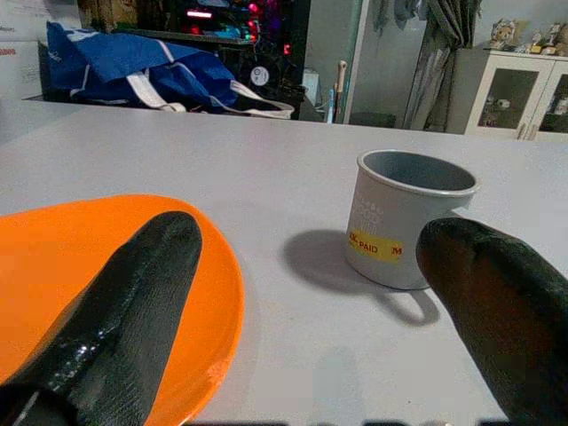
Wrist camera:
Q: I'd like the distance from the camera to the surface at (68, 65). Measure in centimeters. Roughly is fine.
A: About 75 cm.
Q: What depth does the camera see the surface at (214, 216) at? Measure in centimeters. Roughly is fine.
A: About 33 cm.
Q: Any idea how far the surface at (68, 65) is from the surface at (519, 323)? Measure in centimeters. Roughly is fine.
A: About 90 cm.
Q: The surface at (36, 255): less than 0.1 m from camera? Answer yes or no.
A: No.
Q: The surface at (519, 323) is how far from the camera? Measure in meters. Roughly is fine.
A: About 0.07 m.
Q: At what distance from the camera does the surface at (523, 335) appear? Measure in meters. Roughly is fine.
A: About 0.07 m.
